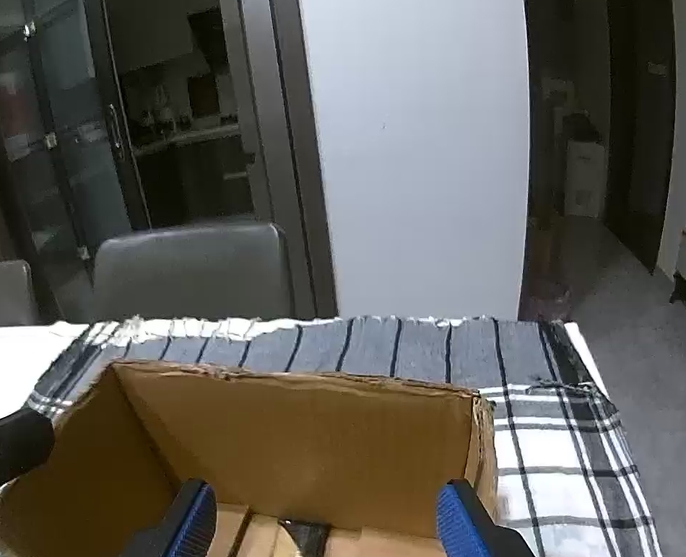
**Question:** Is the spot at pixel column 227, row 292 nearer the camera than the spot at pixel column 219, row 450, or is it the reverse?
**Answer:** spot at pixel column 219, row 450

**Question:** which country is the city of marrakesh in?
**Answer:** morocco

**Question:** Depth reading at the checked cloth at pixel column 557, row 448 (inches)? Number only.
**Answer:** 13.4

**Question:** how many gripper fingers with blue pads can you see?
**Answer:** there are two of them.

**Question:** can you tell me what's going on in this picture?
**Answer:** a gripper is held over an open container on a cloth-covered table, with chairs, a white wall and a dim kitchen behind it.

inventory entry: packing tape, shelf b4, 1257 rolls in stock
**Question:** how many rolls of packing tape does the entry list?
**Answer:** 1257 rolls

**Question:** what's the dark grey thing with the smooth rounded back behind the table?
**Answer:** a chair

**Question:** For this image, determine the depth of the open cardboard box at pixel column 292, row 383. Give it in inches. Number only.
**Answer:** 9.0

